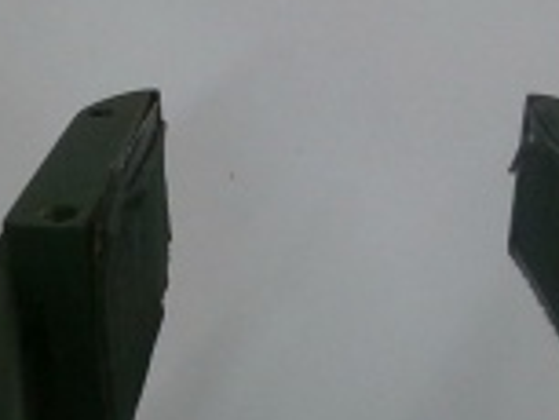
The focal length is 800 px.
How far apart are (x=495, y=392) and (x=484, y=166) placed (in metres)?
0.056

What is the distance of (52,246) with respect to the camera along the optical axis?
0.258ft

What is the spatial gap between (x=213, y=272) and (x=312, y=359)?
0.029 m

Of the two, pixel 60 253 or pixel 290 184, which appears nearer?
pixel 60 253

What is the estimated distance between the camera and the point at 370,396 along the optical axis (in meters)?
0.175

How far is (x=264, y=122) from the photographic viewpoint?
0.631ft

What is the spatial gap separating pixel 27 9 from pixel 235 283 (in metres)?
0.084

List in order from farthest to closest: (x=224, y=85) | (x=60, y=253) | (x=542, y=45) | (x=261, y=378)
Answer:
(x=542, y=45)
(x=224, y=85)
(x=261, y=378)
(x=60, y=253)

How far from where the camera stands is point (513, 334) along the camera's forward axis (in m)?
0.186

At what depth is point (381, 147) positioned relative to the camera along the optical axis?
19.6 centimetres

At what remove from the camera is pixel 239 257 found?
0.591 ft

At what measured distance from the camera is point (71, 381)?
8.3 cm

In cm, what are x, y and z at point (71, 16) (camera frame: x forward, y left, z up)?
(19.2, 5.1, 4.7)

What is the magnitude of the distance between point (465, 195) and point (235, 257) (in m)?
0.060

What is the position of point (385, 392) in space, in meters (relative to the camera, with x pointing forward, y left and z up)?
(0.176, -0.023, -0.040)

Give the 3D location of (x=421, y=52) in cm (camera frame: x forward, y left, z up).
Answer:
(20.7, -3.8, 4.2)

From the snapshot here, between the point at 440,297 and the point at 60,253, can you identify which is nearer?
the point at 60,253

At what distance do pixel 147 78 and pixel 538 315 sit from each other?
0.109m

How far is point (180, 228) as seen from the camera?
0.180m

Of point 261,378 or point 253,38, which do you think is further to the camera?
point 253,38

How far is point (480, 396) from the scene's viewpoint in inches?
7.08

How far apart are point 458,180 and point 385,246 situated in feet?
0.088

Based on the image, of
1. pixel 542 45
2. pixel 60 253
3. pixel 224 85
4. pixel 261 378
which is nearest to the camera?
pixel 60 253
